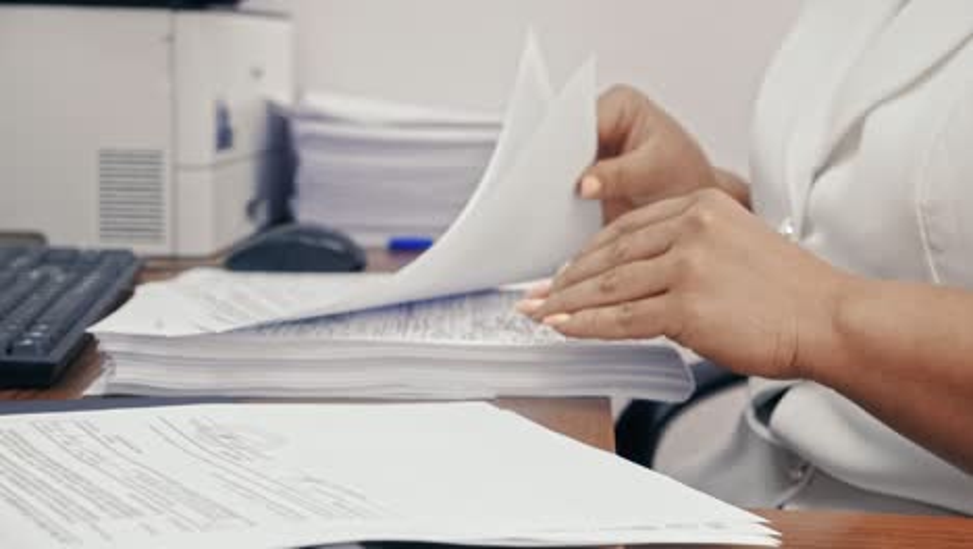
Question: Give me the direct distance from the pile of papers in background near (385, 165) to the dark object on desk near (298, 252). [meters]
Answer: Looks like 0.299 m.

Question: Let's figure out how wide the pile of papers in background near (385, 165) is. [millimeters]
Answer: I'd put it at 175 mm.

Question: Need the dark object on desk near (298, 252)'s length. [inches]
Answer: My estimate is 4.2 in.

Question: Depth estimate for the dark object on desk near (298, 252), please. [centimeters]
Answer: Close to 159.1 cm.

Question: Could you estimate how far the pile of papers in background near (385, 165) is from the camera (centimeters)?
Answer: Roughly 187.2 cm.

